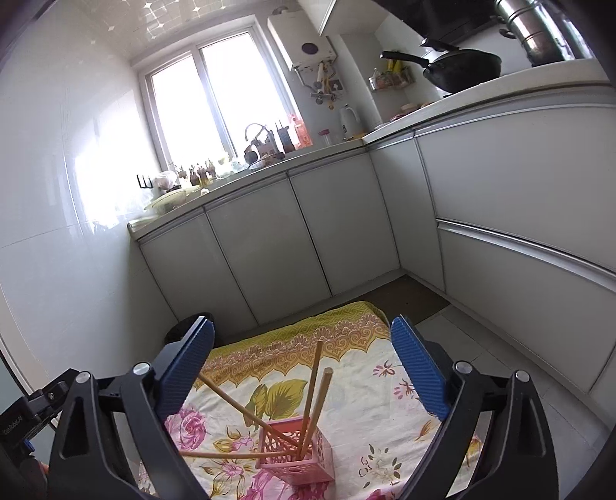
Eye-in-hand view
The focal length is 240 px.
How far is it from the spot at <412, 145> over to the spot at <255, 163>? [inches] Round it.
approx 40 inches

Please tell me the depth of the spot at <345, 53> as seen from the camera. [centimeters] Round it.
Roughly 111 centimeters.

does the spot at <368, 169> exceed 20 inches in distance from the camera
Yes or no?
Yes

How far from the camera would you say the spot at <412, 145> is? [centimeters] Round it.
The spot at <412, 145> sits about 69 centimeters away.

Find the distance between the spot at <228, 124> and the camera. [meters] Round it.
It's 1.49 meters away.

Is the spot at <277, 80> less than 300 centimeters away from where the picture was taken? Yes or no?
Yes

